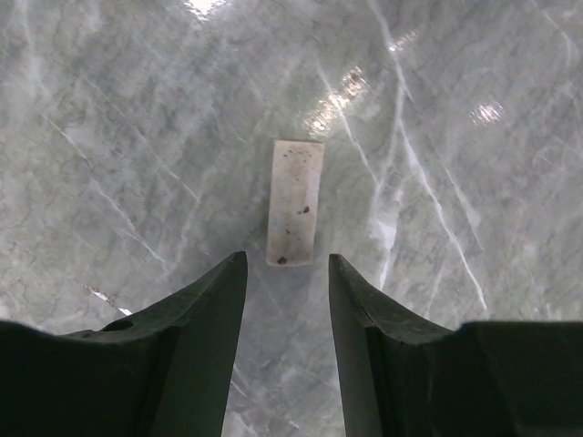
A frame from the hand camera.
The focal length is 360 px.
Input: In the direction the gripper is pointing, how far off is the small white block at pixel (x=298, y=159) (mm)? Answer in a sentence.
Output: That'd be 30 mm.
Input: How far across, left or right, is the small white block at pixel (x=298, y=159) from the jaws (mm)? Tell me briefly.
Output: Just about 5 mm to the right.
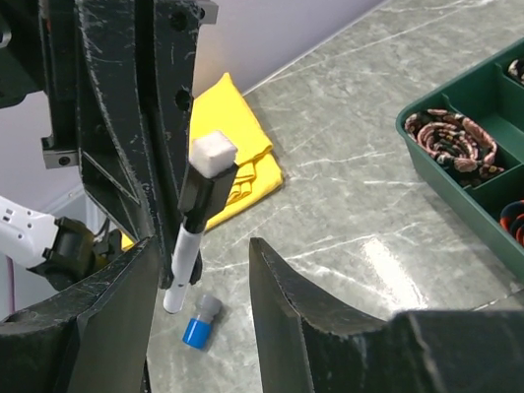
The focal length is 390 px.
Input: In the direction the gripper is pointing, how far off is the organiser at pixel (x=483, y=94) (mm)? Answer in a sentence.
Output: That'd be 291 mm.
Input: How far across, left or right, is the small white block at pixel (x=214, y=153) from the jaws (mm)? Tell me briefly.
Output: Just about 5 mm to the right.
